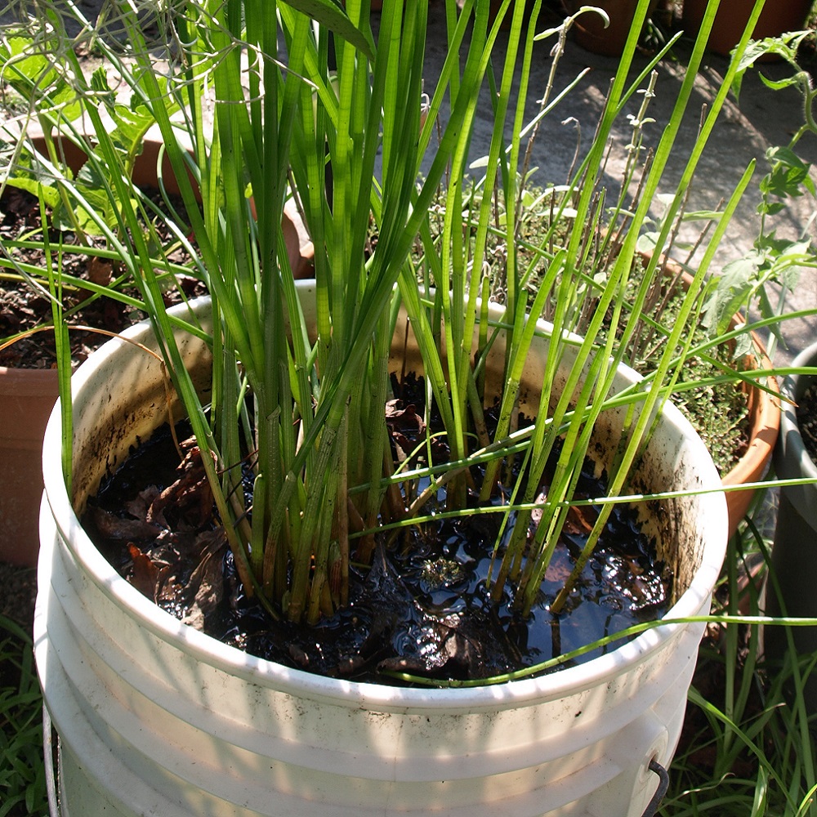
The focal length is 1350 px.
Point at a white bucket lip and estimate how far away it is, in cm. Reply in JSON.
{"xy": [366, 689], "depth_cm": 54.8}
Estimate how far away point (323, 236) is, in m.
0.598
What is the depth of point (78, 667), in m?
0.621
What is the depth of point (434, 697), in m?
0.547
